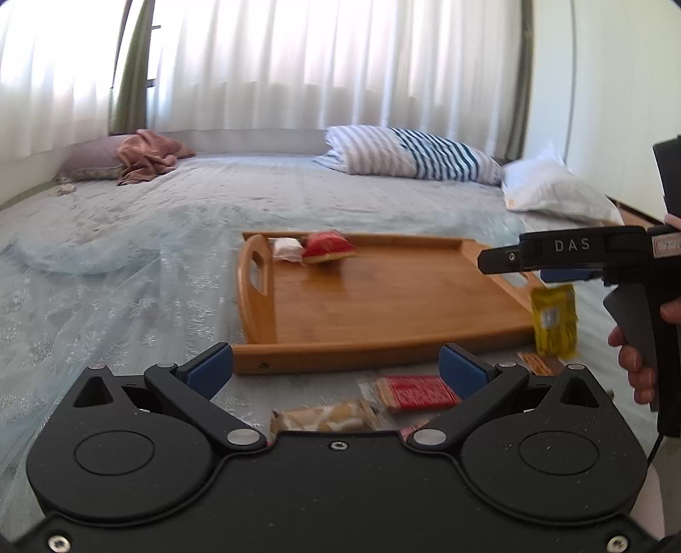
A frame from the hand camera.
(1) When you look at this photo, can you tell me which of the two, the tan wrapped bar located at <324, 419> or pixel <164, 231>, is positioned farther away from the camera that took it?
Solution: pixel <164, 231>
(2) Is the distance from the camera to the red wrapped bar located at <415, 391> greater than the distance to the yellow packet located at <553, 319>? (Y/N)
Solution: N.
(3) Does pixel <407, 388> fall at a range of less than 100 millimetres from the camera? (Y/N)
Solution: N.
(4) is pixel <527, 240> further away than 79 millimetres from cam
(Y/N)
Solution: Y.
(5) From the camera's point of view, is pixel <372, 154> or pixel <438, 211> farther away?
Solution: pixel <372, 154>
